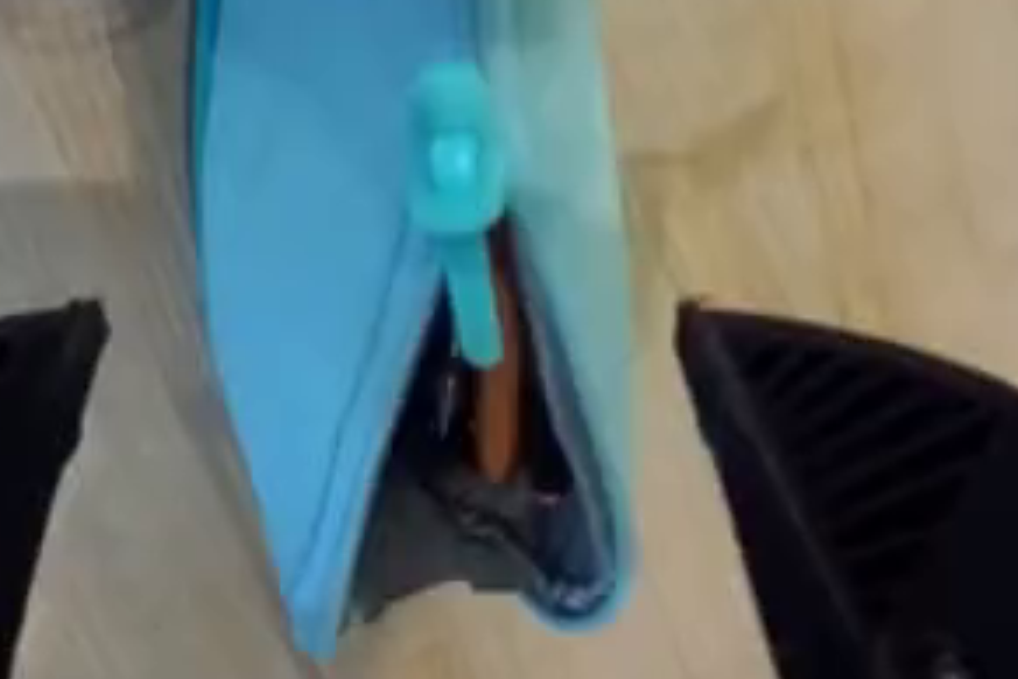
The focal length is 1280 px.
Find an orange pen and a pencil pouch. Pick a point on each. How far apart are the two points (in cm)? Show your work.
Orange pen: pixel (484, 393), depth ≈ 27.6 cm
Pencil pouch: pixel (365, 141), depth ≈ 24.9 cm
Offset in the image plane ≈ 5.8 cm
Depth offset = 27.6 - 24.9 = 2.7 cm
Distance = √(offset in the image plane² + depth offset²) = √(5.8² + 2.7²) = 6.4 cm
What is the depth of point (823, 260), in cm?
36.5
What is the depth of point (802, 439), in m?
0.15
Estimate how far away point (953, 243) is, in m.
0.37
